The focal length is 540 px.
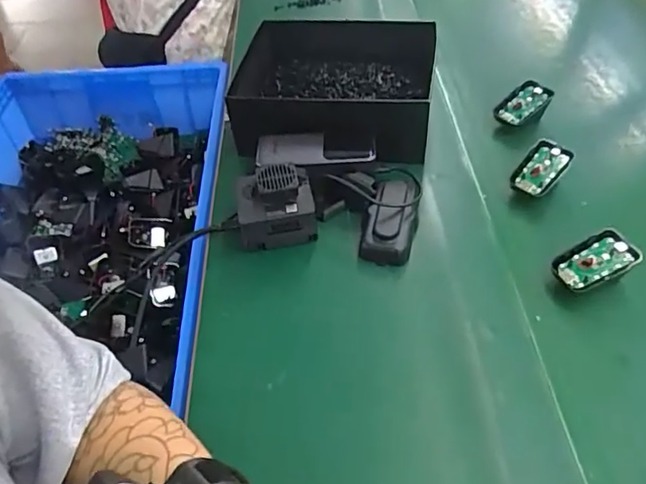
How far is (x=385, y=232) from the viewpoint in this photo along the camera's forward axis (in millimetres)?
533

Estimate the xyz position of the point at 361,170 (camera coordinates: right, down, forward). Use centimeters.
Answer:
(4.1, -7.7, 58.7)

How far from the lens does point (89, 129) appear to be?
94.5cm

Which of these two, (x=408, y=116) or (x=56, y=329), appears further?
(x=408, y=116)

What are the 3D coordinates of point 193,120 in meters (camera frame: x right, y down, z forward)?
(-0.230, -0.216, 0.956)

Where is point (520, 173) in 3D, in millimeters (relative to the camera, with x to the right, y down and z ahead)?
(215, -74, 597)

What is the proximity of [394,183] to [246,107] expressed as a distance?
19.2 cm

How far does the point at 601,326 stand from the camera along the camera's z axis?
0.490 metres

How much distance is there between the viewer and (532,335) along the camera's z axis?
489 mm

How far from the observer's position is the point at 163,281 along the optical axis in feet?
2.298

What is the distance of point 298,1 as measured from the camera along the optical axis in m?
0.944

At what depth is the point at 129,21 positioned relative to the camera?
1.066 meters

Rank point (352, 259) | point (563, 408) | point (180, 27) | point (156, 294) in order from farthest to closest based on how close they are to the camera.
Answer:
1. point (180, 27)
2. point (156, 294)
3. point (352, 259)
4. point (563, 408)

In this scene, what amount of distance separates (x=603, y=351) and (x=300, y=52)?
0.524 meters

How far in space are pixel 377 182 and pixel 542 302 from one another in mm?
204

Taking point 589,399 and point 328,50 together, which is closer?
point 589,399

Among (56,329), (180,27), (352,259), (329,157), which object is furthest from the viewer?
(180,27)

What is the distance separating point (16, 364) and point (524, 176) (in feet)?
1.691

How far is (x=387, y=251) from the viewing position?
529 millimetres

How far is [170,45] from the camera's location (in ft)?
3.424

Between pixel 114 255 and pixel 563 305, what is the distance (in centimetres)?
55.8

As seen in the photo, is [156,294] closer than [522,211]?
No

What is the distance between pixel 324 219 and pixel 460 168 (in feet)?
0.572
